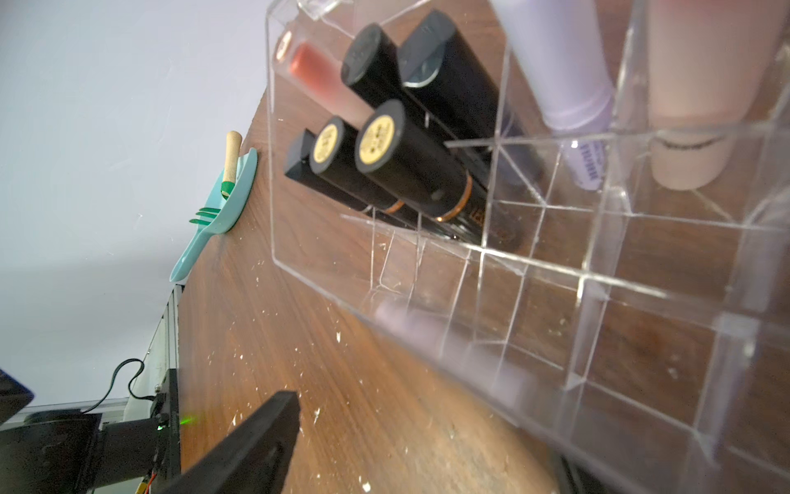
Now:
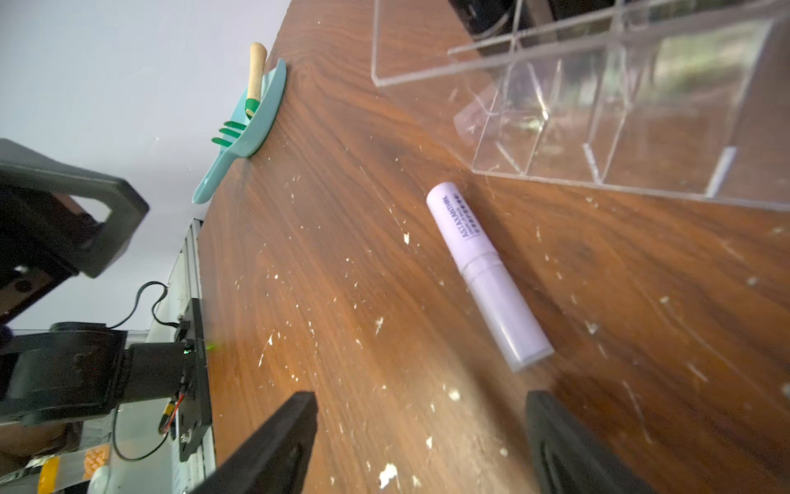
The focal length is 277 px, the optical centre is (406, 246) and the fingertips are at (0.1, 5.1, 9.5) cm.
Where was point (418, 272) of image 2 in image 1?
[345, 370]
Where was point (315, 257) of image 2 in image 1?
[272, 343]
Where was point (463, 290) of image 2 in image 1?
[375, 390]
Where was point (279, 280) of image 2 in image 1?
[243, 361]
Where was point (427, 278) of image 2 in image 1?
[351, 376]
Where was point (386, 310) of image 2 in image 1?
[322, 402]
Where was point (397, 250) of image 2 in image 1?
[331, 346]
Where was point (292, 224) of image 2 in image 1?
[256, 307]
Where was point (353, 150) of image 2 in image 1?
[304, 246]
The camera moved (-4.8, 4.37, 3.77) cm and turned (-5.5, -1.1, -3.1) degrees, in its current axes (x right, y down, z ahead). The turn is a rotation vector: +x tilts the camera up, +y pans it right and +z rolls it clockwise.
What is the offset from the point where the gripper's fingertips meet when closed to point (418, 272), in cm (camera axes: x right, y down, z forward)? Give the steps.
Same point in image 1: (345, 370)
Lens distortion: small
Without the rotation = (345, 370) rotated by (5.5, 1.1, 3.1) degrees = (347, 336)
Shift in x = 347 - 418 = -71 px
Pixels from centre = 347 - 406 = -59 px
Depth = (focal length · move right - pixels from centre · move ahead) / shift = (277 · (-4.8) - (-59) · 3.77) / (-71) = (-1329.6 - (-222.43)) / (-71) = -1107.17 / (-71) = 15.6 cm
Right of the camera ≈ 0.7 cm
Down from the camera ≈ 1.3 cm
Offset = (right, down, depth) - fingertips = (0.7, 1.3, 15.6) - (0.1, 5.1, 9.5) = (0.6, -3.8, 6.1) cm
Between the fingers? no
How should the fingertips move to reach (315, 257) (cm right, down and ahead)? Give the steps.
Same point in image 1: (272, 343)
Lens distortion: small, but non-square pixels can throw off triangulation
Estimated depth ≈ 22.6 cm
Right of the camera = (x - centre x) · depth / focal length = (315 - 406) · 22.6 / 277 = -7.4 cm
Down from the camera = (y - centre y) · depth / focal length = (257 - 246) · 22.6 / 277 = 0.9 cm
Offset = (right, down, depth) - fingertips = (-7.4, 0.9, 22.6) - (0.1, 5.1, 9.5) = (-7.5, -4.2, 13.1) cm
Between the fingers? no
